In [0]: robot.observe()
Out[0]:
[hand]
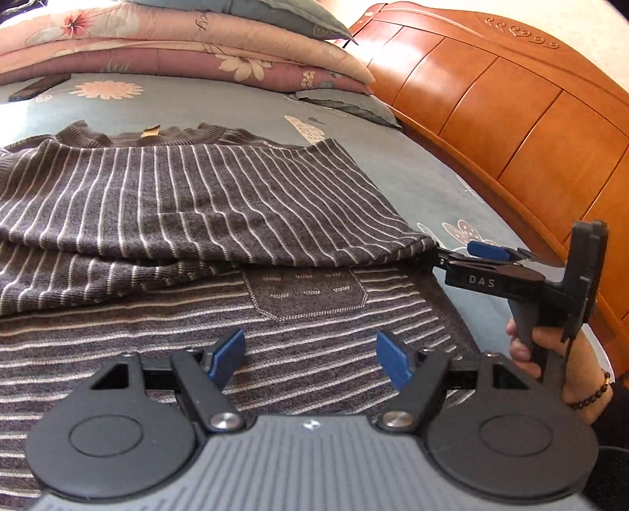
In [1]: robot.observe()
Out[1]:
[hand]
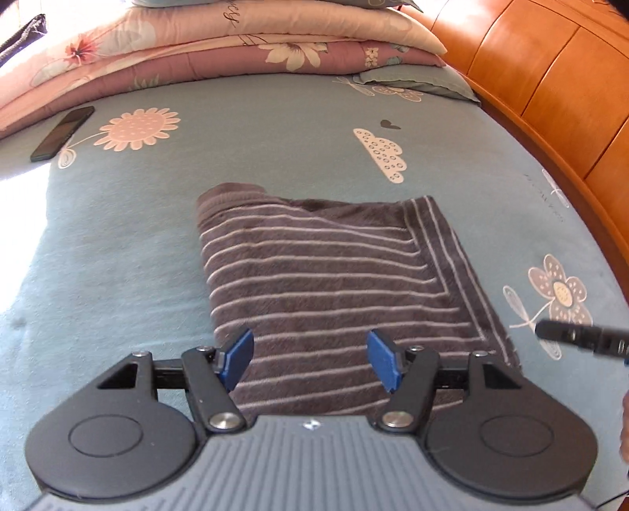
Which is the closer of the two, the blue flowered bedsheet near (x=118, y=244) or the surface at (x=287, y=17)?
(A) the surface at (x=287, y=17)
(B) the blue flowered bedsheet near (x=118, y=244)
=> B
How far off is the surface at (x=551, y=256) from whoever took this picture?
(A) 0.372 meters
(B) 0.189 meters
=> A
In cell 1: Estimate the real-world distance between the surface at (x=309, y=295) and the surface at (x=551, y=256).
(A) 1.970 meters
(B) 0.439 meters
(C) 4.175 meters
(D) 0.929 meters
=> B
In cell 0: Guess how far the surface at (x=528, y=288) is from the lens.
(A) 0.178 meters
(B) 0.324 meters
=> A
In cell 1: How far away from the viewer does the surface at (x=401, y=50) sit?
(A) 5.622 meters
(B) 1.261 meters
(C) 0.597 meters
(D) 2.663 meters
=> C
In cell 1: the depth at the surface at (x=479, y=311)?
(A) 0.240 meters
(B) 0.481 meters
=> A
